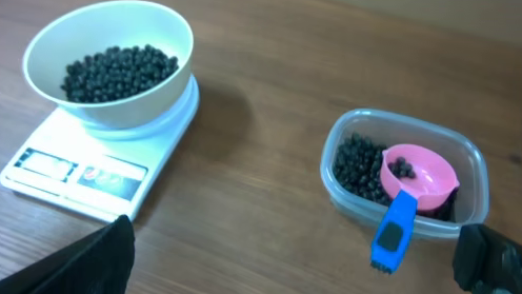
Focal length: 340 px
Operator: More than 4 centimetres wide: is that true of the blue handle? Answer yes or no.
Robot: no
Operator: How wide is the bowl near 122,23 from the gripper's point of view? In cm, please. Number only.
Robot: 16.5
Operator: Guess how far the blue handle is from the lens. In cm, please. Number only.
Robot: 27.0
